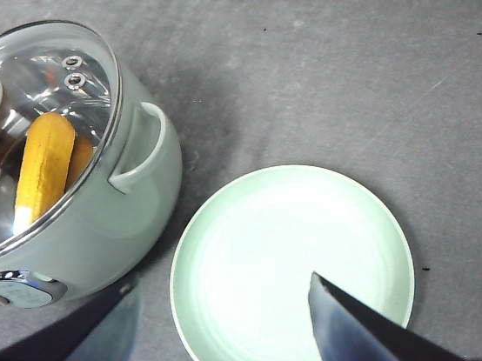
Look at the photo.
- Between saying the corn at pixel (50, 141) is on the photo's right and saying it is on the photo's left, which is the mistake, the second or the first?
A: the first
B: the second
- A
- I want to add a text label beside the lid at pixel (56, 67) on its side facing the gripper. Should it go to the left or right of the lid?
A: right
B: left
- A
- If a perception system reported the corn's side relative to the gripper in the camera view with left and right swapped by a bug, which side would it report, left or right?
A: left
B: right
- B
